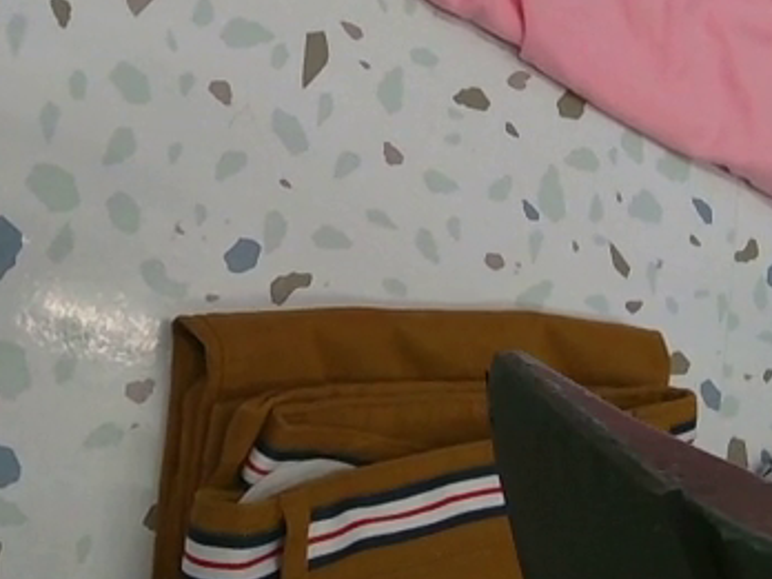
- Bucketing x into two bins where bin 0 is the right half, which does the part of the striped fabric located at (220, 562) fall in, column 1 or column 0?
- column 1
- A puck slides from the striped fabric located at (220, 562) horizontally toward the left border of the image. Will it go over the image's central vertical line?
- no
